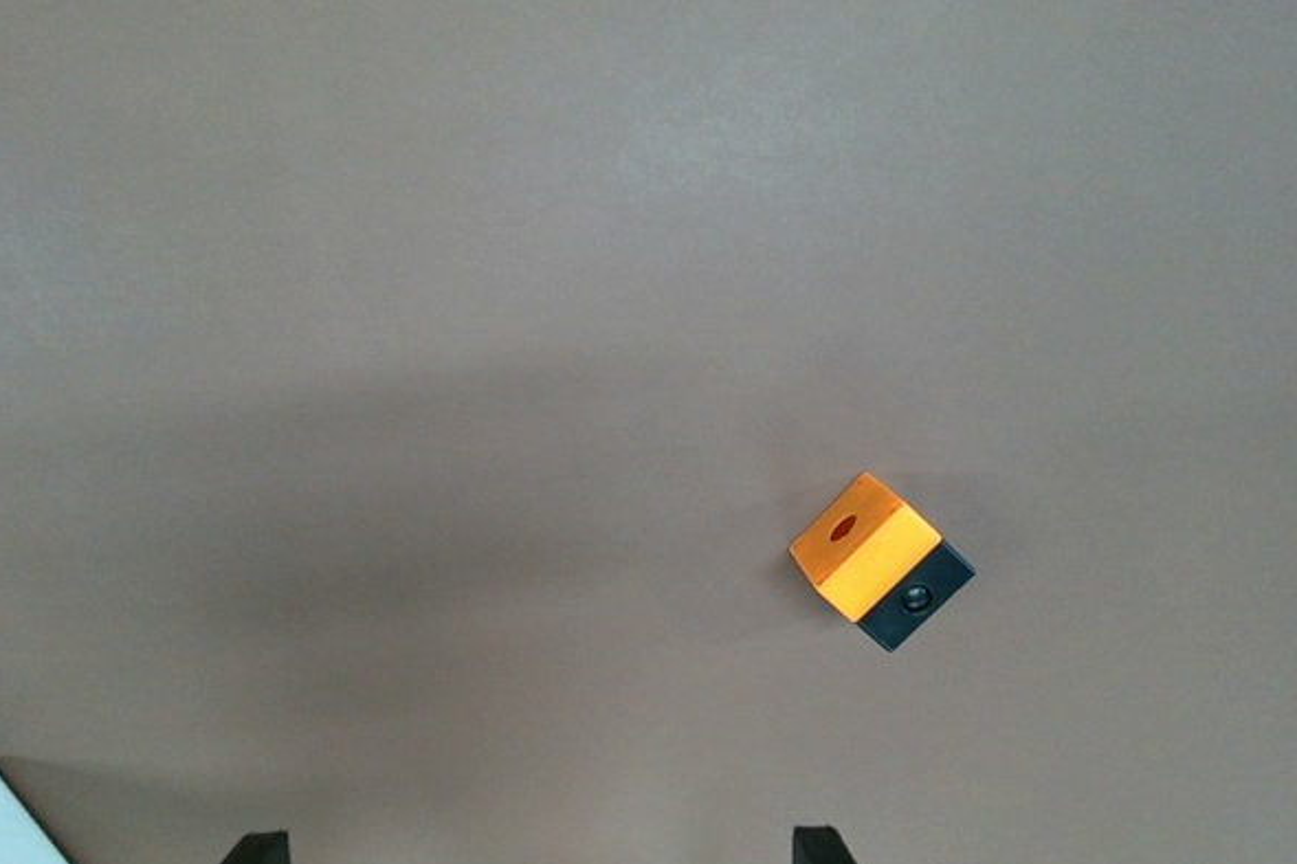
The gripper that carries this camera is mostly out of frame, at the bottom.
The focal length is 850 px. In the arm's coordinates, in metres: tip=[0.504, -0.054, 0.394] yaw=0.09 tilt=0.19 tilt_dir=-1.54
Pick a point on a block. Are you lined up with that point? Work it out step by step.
Block: pixel (878, 559)
Spot straight below the gripper: (581, 438)
Gap right in the picture: about 0.171 m
Gap up in the picture: about -0.058 m
Picture right, in the arm's axes = (cos(yaw), sin(yaw)) = (cos(0.09), sin(0.09)) = (0.996, 0.090)
Picture up, in the arm's axes = (-sin(yaw), cos(yaw)) = (-0.090, 0.996)
Move = gap right * picture right + gap up * picture up = 0.171 * (0.996, 0.090) + (-0.058) * (-0.090, 0.996) = (0.176, -0.042) m
New position = tip + move = (0.504, -0.054) + (0.176, -0.042) = (0.680, -0.096) m
Length of the move = sqrt(0.176^2 + (-0.042)^2) = 0.181 m
Lined up (within 0.02 m)? 0.181 >= 0.02, so no
